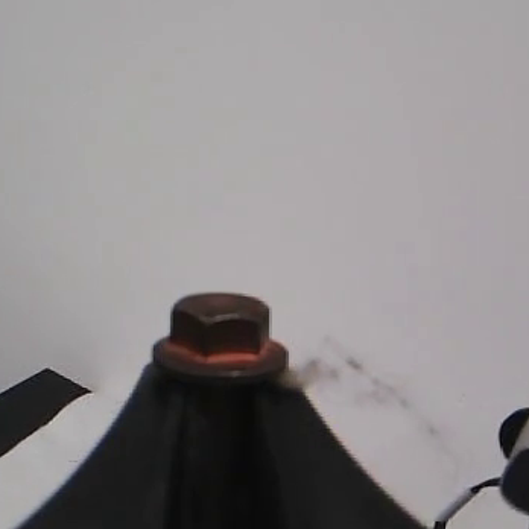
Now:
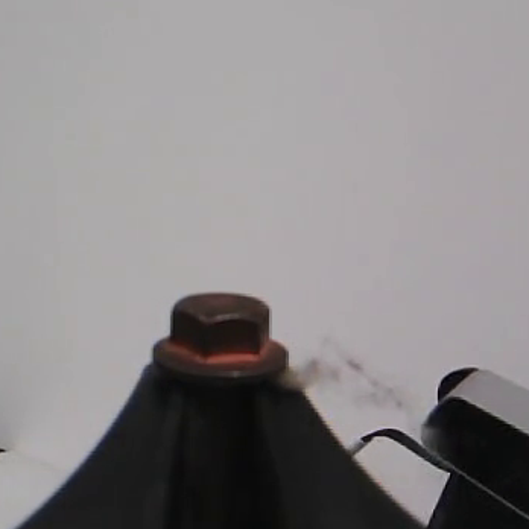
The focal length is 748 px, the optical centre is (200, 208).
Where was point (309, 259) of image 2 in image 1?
[401, 221]
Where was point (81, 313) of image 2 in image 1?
[166, 265]
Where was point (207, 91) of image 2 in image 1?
[300, 45]
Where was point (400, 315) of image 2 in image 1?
[496, 283]
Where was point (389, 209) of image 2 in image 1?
[491, 172]
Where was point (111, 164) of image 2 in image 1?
[199, 119]
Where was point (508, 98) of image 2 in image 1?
out of view
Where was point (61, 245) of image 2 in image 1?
[147, 198]
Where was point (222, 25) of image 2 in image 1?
out of view
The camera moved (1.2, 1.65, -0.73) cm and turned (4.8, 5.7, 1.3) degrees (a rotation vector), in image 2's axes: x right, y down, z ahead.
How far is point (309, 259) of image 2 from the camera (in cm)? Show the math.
Match in image 1: (401, 221)
Lens distortion: small
Without the rotation = (401, 221) rotated by (-4.8, -5.7, -1.3) degrees = (325, 279)
Parallax in y = 279 - 259 = 20 px
Pixels from centre = 279 - 208 = 71 px
Depth = (focal length × move down - pixels from centre × move ahead) / parallax = (748 × 1.65 - 71 × (-0.73)) / 20 = (1234.2 - (-51.83)) / 20 = 1286.03 / 20 = 64.3 cm
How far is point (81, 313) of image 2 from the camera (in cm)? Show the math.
Match in image 1: (166, 265)
Lens distortion: small
Without the rotation = (166, 265) rotated by (-4.8, -5.7, -1.3) degrees = (92, 331)
Parallax in y = 331 - 313 = 18 px
Pixels from centre = 331 - 208 = 123 px
Depth = (focal length × move down - pixels from centre × move ahead) / parallax = (748 × 1.65 - 123 × (-0.73)) / 18 = (1234.2 - (-89.79)) / 18 = 1323.99 / 18 = 73.6 cm
